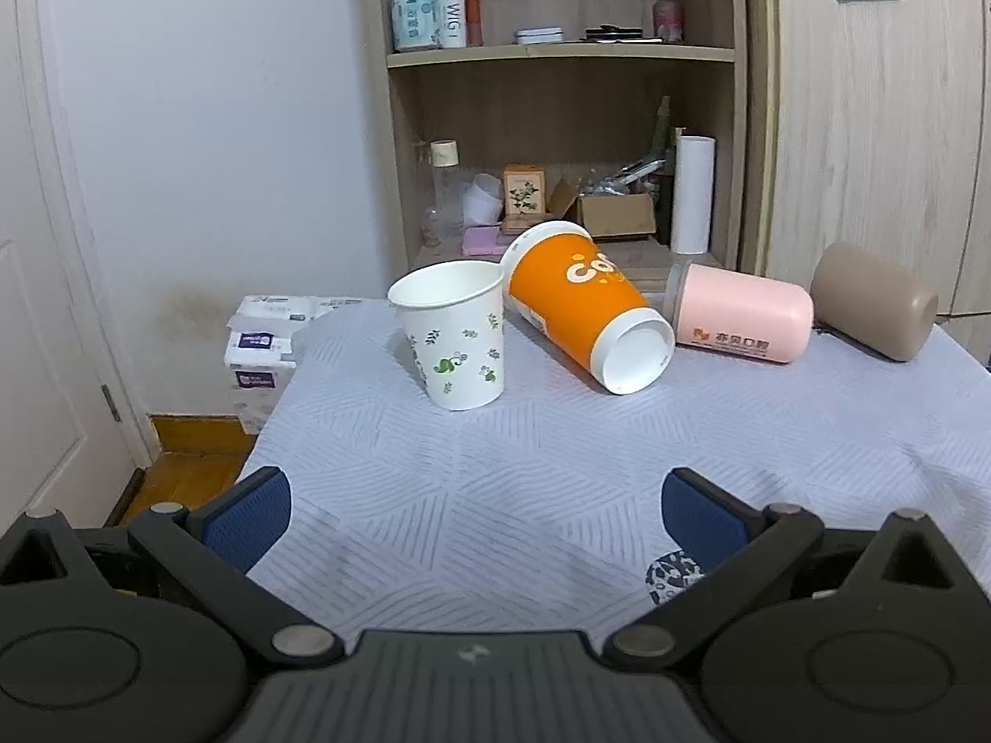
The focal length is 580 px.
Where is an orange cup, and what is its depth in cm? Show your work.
Location: (584, 304)
Opposite edges: (555, 345), (620, 271)
Apparent span = sqrt((620 - 555)^2 + (345 - 271)^2) = 98 px
Physical span: about 7.0 cm
Depth = focal length * physical span / apparent span = 580 * 7.0 / 98 = 41.4 cm
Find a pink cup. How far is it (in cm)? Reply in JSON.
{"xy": [743, 316], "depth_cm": 39.0}
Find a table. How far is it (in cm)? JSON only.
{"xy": [542, 481], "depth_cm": 31.5}
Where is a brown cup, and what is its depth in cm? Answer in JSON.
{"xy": [870, 307], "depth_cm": 38.9}
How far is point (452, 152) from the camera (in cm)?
87.3
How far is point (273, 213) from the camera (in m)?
1.145
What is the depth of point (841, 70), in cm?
57.6
